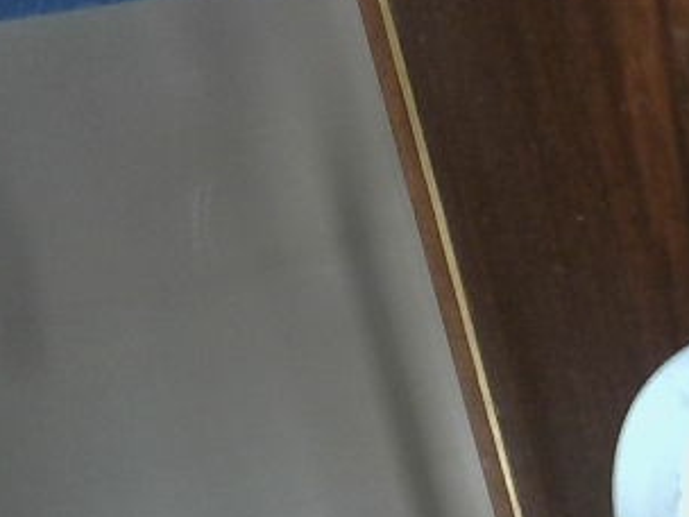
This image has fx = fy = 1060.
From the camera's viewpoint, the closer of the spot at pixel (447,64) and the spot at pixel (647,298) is the spot at pixel (647,298).
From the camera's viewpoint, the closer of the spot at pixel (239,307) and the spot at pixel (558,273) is the spot at pixel (558,273).
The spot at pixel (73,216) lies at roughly 251 millimetres from the camera.
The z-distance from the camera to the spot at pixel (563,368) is 238 millimetres.
